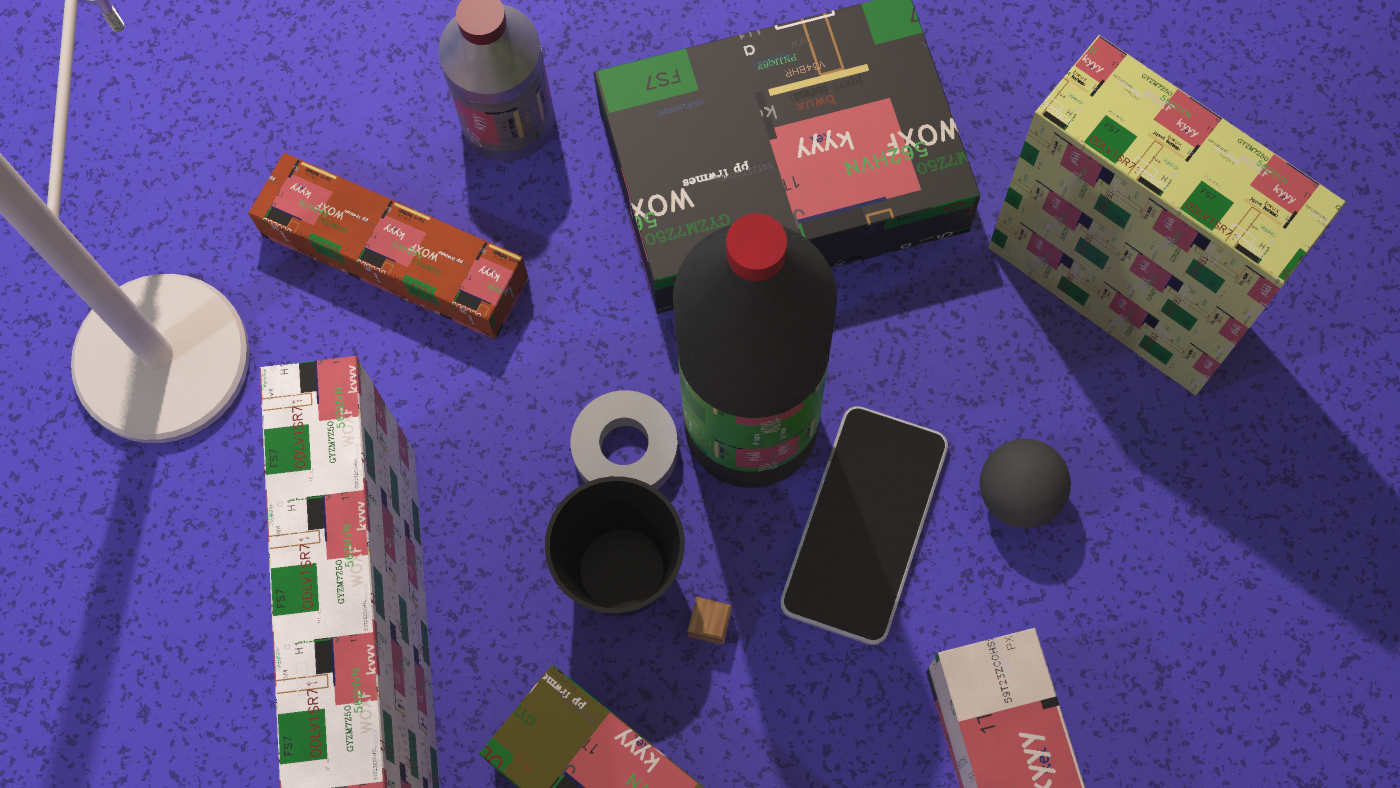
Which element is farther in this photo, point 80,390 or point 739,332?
point 80,390

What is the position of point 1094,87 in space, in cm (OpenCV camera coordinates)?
(22.5, -17.5, 104.7)

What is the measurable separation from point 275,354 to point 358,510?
271 millimetres

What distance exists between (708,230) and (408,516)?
0.263m

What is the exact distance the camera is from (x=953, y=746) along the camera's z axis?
1112 mm

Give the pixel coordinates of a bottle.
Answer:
[497,80]

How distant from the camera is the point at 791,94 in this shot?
3.957ft

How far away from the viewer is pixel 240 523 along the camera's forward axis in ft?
3.898

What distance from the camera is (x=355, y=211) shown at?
3.970ft

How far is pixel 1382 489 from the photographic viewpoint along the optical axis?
118.1 cm

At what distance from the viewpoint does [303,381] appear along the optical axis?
3.315 ft

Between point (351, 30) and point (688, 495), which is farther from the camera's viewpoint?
point (351, 30)

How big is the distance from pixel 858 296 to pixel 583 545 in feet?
0.820

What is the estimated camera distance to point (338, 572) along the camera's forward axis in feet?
3.207

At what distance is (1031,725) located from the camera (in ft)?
3.501

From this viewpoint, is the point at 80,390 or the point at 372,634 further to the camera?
the point at 80,390

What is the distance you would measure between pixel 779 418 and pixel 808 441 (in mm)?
104

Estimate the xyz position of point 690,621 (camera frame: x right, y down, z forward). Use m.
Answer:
(-0.006, 0.142, 1.142)
